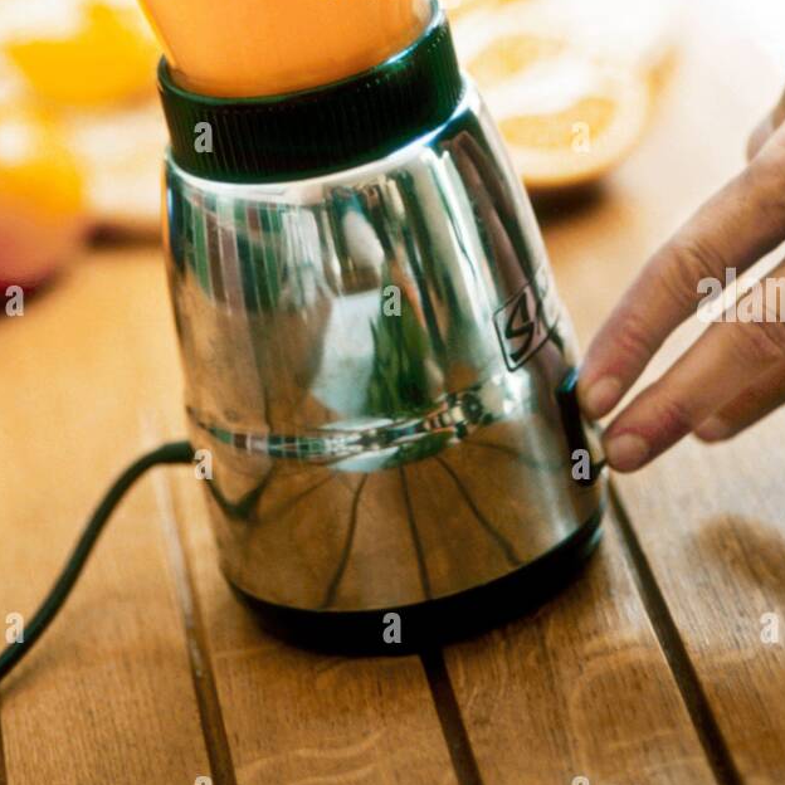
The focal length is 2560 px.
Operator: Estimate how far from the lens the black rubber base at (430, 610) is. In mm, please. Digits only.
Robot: 833
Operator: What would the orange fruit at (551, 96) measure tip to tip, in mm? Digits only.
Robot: 88
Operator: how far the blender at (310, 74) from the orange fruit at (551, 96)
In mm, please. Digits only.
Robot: 288
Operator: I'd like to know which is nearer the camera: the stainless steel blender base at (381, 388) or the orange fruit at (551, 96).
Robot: stainless steel blender base
